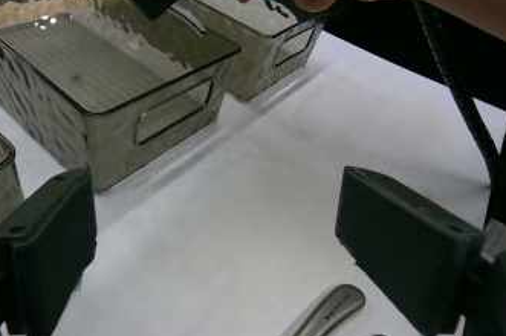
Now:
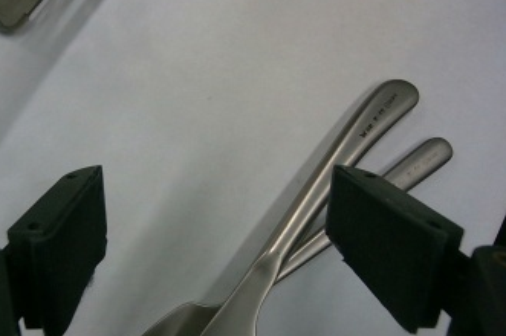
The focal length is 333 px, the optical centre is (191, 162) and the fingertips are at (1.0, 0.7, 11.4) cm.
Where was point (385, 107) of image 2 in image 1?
[342, 302]
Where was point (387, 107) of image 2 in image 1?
[344, 302]
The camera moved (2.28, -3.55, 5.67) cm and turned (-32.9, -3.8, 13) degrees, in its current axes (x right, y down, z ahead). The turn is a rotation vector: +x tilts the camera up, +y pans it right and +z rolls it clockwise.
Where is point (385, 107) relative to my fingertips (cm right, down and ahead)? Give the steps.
Match in image 1: (342, 302)
Lens distortion: small
Without the rotation = (342, 302) rotated by (32.9, 3.8, -13) degrees = (369, 66)
Disparity in y = 66 − 107 = -41 px
Pixels from centre = 66 − 162 = -96 px
Depth = (focal length × move down − pixels from centre × move ahead) ÷ disparity = (333 × (-3.55) − (-96) × 5.67) ÷ (-41) = (-1182.15 − (-544.32)) ÷ (-41) = -637.83 ÷ (-41) = 15.6 cm
Right of the camera ≈ 9.3 cm
Down from the camera ≈ -2.6 cm
Offset = (right, down, depth) − fingertips = (9.3, -2.6, 15.6) − (1.0, 0.7, 11.4) = (8.3, -3.3, 4.2) cm
Between the fingers? no
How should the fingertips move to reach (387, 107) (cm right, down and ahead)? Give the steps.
Match in image 1: (344, 302)
Lens distortion: small
Without the rotation = (344, 302) rotated by (32.9, 3.8, -13) degrees = (371, 65)
Disparity in y = 65 − 107 = -42 px
Pixels from centre = 65 − 162 = -97 px
Depth = (focal length × move down − pixels from centre × move ahead) ÷ disparity = (333 × (-3.55) − (-97) × 5.67) ÷ (-42) = (-1182.15 − (-549.99)) ÷ (-42) = -632.16 ÷ (-42) = 15.1 cm
Right of the camera = (x − centre x) × depth ÷ focal length = (387 − 191) × 15.1 ÷ 333 = 8.9 cm
Down from the camera = (y − centre y) × depth ÷ focal length = (107 − 162) × 15.1 ÷ 333 = -2.5 cm
Offset = (right, down, depth) − fingertips = (8.9, -2.5, 15.1) − (1.0, 0.7, 11.4) = (7.9, -3.2, 3.7) cm
Between the fingers? no
